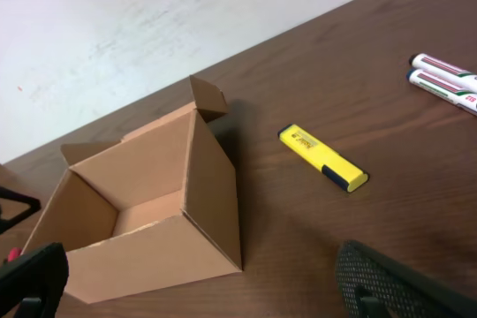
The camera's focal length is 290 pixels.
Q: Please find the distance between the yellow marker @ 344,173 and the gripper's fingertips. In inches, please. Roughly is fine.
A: 8
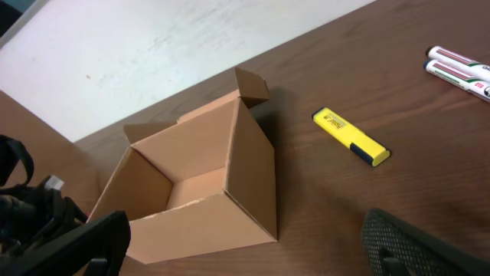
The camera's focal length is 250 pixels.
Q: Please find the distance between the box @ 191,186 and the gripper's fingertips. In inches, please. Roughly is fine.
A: 12
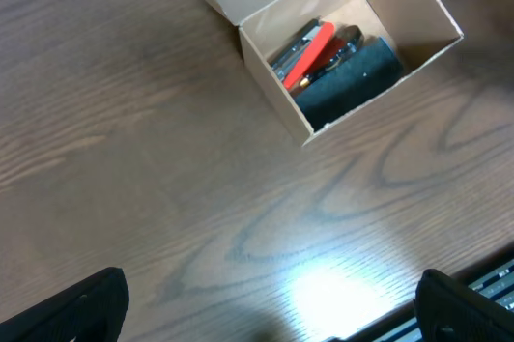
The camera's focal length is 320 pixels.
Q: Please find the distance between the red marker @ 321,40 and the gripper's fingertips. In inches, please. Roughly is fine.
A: 15
